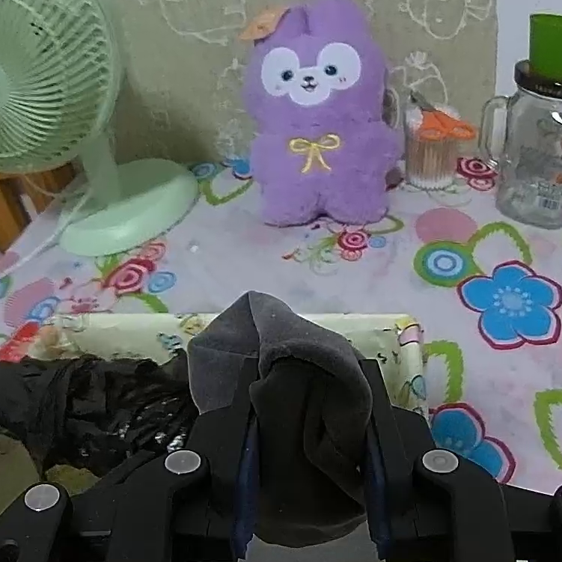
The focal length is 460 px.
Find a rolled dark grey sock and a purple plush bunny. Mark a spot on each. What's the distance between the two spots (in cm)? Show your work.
Rolled dark grey sock: at (305, 404), depth ≈ 9.5 cm
Purple plush bunny: at (316, 120), depth ≈ 38.6 cm
Difference in the image plane ≈ 15.0 cm
Depth difference = 38.6 − 9.5 = 29.1 cm
Total distance = √(difference in the image plane² + depth difference²) = √(15.0² + 29.1²) = 32.7 cm
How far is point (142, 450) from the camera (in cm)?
12.9
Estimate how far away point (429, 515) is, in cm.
6.7
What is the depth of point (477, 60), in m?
0.435
